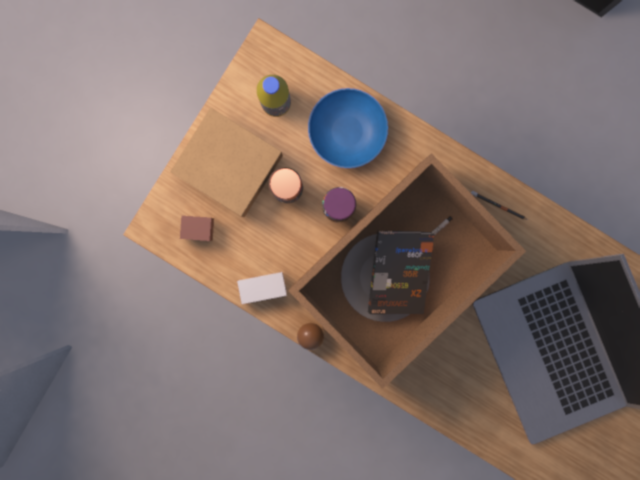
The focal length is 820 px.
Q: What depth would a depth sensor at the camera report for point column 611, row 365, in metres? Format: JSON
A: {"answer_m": 1.72}
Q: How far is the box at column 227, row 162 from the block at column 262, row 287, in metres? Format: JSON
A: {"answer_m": 0.27}
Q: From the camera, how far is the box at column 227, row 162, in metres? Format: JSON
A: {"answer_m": 1.67}
